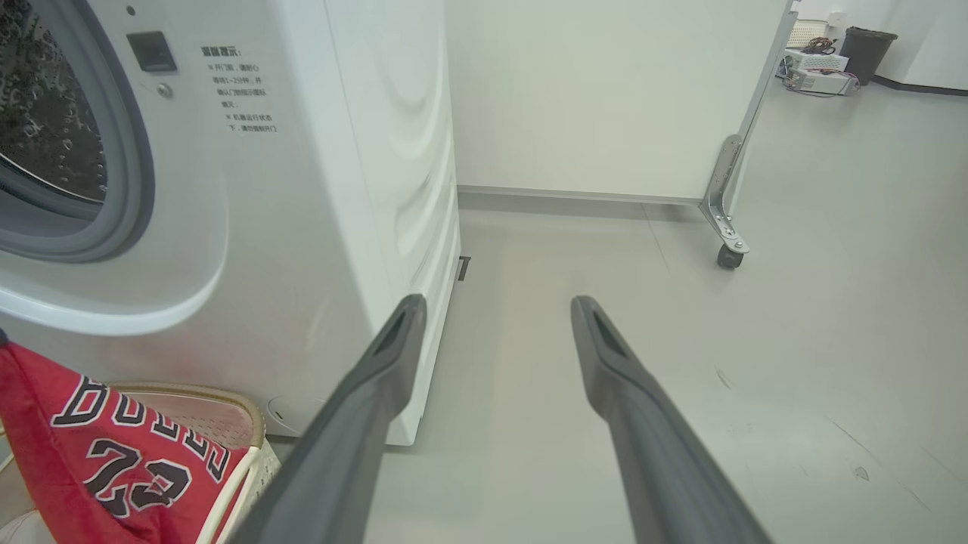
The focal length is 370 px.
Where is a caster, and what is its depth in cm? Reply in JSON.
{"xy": [728, 256], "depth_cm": 76.5}
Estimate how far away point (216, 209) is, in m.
0.263
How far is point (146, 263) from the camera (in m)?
0.308
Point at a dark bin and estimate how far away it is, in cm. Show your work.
Pixel: (867, 44)
Endpoints: (844, 39), (880, 62)
Apparent span = sqrt((880 - 844)**2 + (62 - 39)**2) = 43 px
True span ~ 23.8 cm
Depth = focal length * true span / apparent span = 370 * 23.8 / 43 = 204.8 cm
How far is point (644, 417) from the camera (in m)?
0.068
